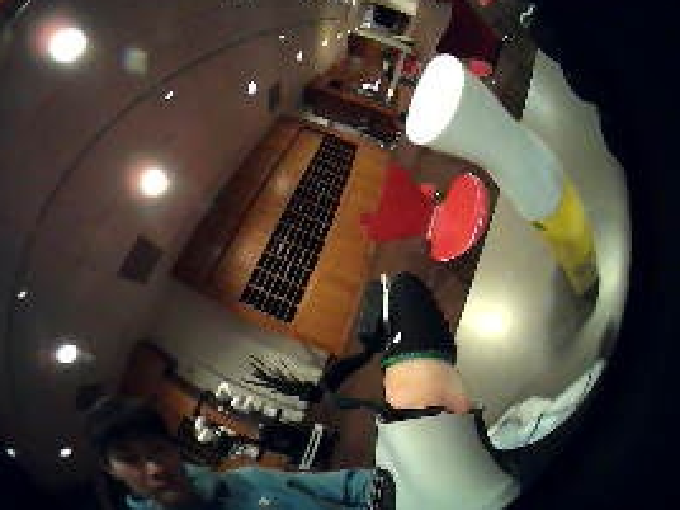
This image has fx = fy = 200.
How much more distant than the surface at (313, 369) is the surface at (343, 206) in centimetres? Return JSON. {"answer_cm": 62}
Depth reading at the surface at (348, 318) in centimetres? Return JSON. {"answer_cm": 304}
Would the surface at (115, 222) be farther from the viewpoint than the surface at (267, 171)? Return JSON. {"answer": false}
What distance is the surface at (280, 189) from the camera at in centimetres? Return JSON. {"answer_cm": 336}
What's the as-the-crow-flies distance from the surface at (348, 318) to the surface at (161, 348) in centimetres? Return JSON. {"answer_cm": 332}
How far off is the surface at (161, 348) from whoever took this picture in centimetres? Return JSON. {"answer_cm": 233}
Distance between the surface at (115, 222) and the surface at (313, 369) please
[centimetres] Return JSON. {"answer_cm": 340}
The surface at (267, 171) and the surface at (343, 206): distance in centimetres? Return JSON. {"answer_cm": 162}
